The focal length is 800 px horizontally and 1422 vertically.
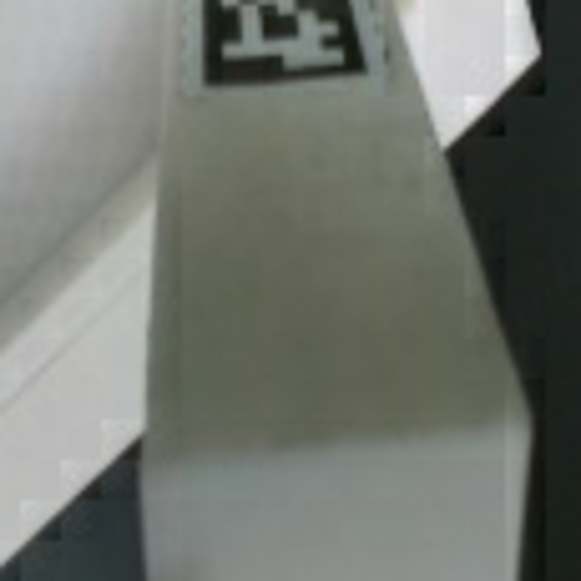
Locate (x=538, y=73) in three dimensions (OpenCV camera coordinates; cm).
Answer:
(6.4, -3.2, 20.8)

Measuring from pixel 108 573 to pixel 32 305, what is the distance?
0.215 feet

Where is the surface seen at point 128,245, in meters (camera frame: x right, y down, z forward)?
(-0.038, -0.006, 0.184)

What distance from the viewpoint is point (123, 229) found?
0.611ft

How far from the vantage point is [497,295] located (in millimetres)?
223

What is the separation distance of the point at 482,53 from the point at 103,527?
13.6cm

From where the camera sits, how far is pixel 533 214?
0.713 ft

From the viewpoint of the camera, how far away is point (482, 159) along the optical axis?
0.21 m

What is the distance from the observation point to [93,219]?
0.21 metres

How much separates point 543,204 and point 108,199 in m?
0.12

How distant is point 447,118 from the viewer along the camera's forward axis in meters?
0.18

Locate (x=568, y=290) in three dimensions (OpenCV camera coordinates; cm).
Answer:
(7.7, 0.0, 22.3)

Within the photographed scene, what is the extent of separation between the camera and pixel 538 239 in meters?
0.22

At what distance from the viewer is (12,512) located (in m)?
0.20

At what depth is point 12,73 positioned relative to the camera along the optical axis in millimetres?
201
